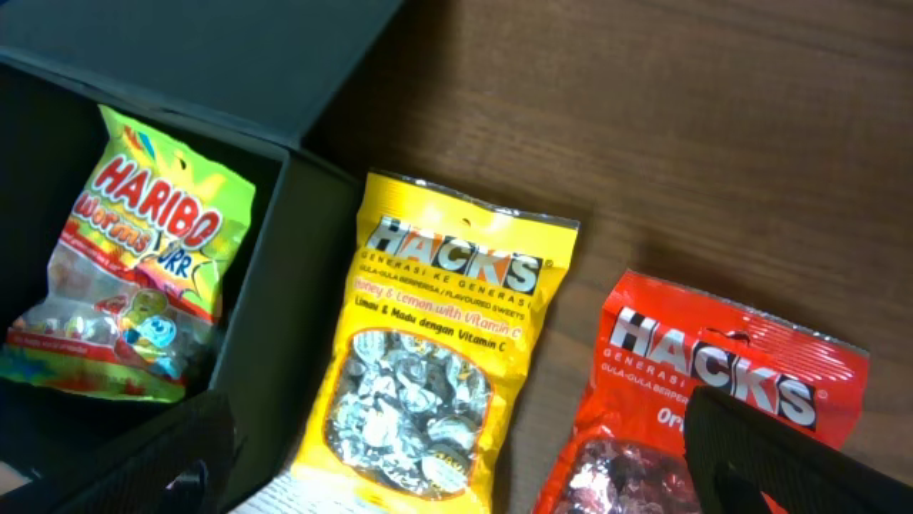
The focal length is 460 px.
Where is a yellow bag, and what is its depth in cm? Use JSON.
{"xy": [461, 263], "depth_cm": 23.0}
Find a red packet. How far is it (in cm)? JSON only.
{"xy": [682, 340], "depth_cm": 20.9}
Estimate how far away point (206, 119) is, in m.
0.20
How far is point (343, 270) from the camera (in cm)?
26.2
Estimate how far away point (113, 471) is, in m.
0.07
